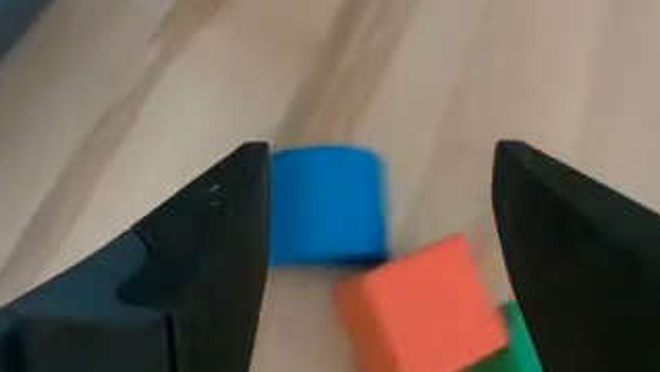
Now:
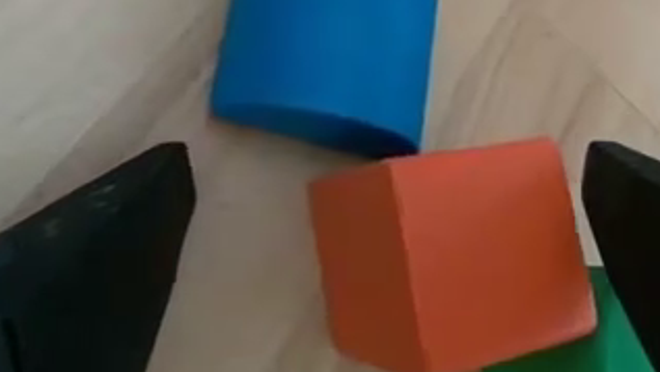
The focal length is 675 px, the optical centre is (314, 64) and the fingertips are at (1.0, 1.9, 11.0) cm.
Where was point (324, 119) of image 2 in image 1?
[329, 256]
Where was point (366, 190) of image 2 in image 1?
[358, 292]
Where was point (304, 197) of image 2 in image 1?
[329, 300]
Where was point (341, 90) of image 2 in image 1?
[333, 237]
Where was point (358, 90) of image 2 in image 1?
[343, 235]
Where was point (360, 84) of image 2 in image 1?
[343, 231]
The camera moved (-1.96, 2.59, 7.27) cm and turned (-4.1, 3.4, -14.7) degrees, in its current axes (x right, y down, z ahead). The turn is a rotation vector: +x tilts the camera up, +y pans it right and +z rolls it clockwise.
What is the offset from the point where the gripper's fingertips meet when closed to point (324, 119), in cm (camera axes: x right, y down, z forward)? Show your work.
In image 1: (329, 256)
Lens distortion: small
With the camera's turn undone = (329, 256) rotated by (4.1, -3.4, 14.7) degrees = (247, 198)
Shift in y = 198 - 119 = 79 px
Pixels from centre = 198 - 64 = 134 px
Depth = (focal length * move down - pixels from centre * move ahead) / shift = (675 * 2.59 - 134 * 7.27) / 79 = (1748.25 - 974.18) / 79 = 774.07 / 79 = 9.8 cm
Right of the camera = (x - centre x) * depth / focal length = (324 - 314) * 9.8 / 675 = 0.1 cm
Down from the camera = (y - centre y) * depth / focal length = (119 - 64) * 9.8 / 675 = 0.8 cm
Offset = (right, down, depth) - fingertips = (0.1, 0.8, 9.8) - (1.0, 1.9, 11.0) = (-0.9, -1.1, -1.2) cm
Between the fingers? maybe
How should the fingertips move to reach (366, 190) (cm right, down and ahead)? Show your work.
In image 1: (358, 292)
Lens distortion: small
With the camera's turn undone = (358, 292) rotated by (4.1, -3.4, 14.7) degrees = (266, 238)
Shift in x = 266 - 366 = -100 px
Pixels from centre = 266 - 314 = -48 px
Depth = (focal length * move right - pixels from centre * move ahead) / shift = (675 * (-1.96) - (-48) * 7.27) / (-100) = (-1323 - (-348.96)) / (-100) = -974.04 / (-100) = 9.7 cm
Right of the camera = (x - centre x) * depth / focal length = (366 - 314) * 9.7 / 675 = 0.7 cm
Down from the camera = (y - centre y) * depth / focal length = (190 - 64) * 9.7 / 675 = 1.8 cm
Offset = (right, down, depth) - fingertips = (0.7, 1.8, 9.7) - (1.0, 1.9, 11.0) = (-0.3, -0.1, -1.3) cm
Between the fingers? yes
